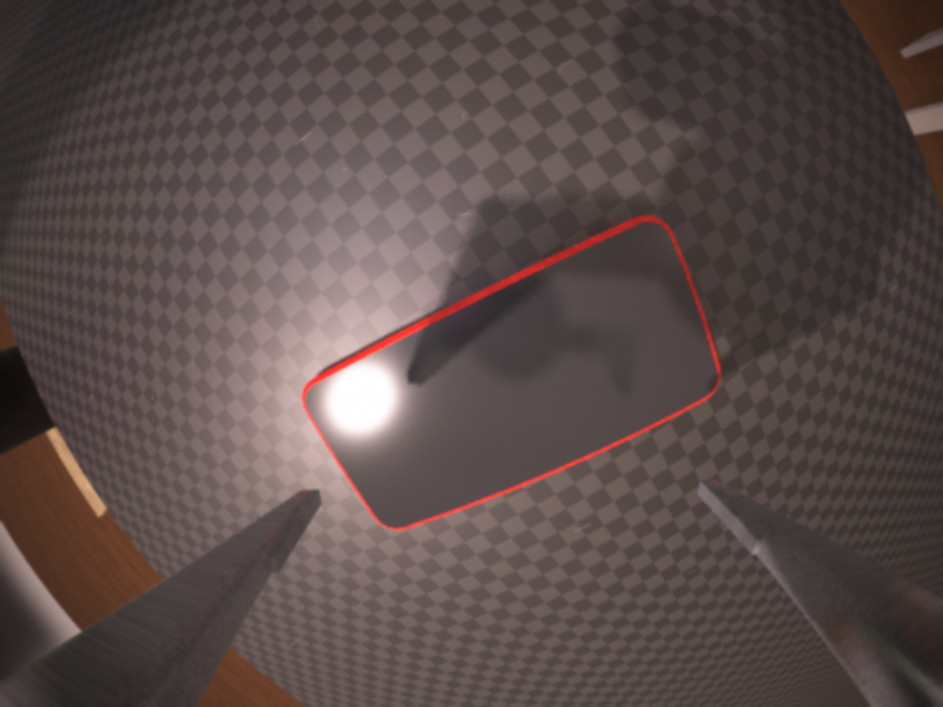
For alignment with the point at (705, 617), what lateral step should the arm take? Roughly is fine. right: 11 cm
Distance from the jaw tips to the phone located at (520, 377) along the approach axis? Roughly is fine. 4 cm
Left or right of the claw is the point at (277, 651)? left
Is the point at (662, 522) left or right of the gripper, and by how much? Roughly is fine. right: 7 cm
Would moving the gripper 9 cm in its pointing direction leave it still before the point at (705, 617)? no
